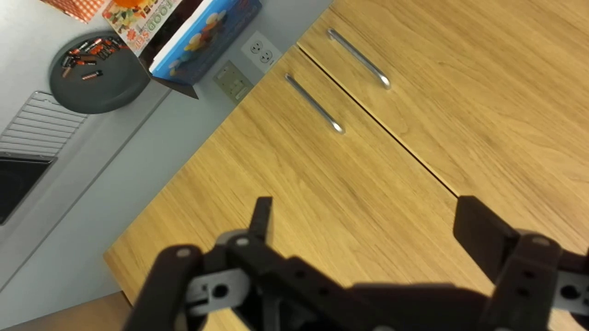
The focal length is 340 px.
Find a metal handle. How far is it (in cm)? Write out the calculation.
Location: (334, 36)
Endpoints: (328, 29), (391, 86)
Size in the image = √((391 - 328)² + (86 - 29)²) = 85 px
True size ≈ 10.7 cm
Distance from the camera = focal length × true size / size in the image = 340 × 10.7 / 85 = 42.8 cm
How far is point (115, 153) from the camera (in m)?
1.05
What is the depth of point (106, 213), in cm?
106.0
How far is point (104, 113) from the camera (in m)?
1.03
